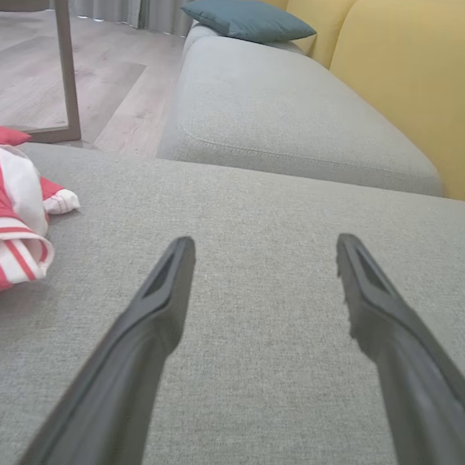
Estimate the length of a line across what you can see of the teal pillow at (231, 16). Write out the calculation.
True size ≈ 65.1 cm
Endpoints: (182, 6), (315, 34)
Apparent size = √((315 - 182)² + (34 - 6)²) = 136 px
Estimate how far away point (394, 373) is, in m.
0.070
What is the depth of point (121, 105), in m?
1.588
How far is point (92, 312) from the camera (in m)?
0.227
